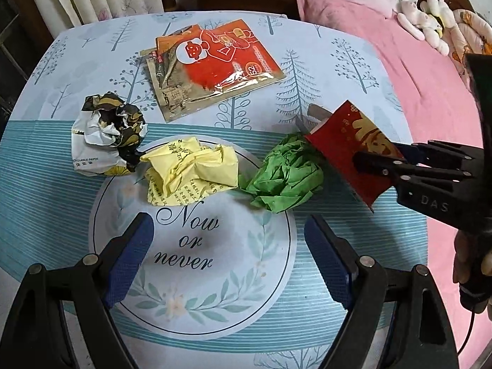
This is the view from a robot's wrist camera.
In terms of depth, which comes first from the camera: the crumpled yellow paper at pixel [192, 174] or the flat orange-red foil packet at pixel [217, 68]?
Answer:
crumpled yellow paper
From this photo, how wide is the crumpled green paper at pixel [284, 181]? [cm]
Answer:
5
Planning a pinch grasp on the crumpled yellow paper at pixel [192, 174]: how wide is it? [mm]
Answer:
79
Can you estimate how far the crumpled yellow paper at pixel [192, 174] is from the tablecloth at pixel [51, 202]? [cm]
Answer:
18
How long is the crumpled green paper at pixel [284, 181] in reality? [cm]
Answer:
7
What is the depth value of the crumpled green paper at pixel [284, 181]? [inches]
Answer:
7
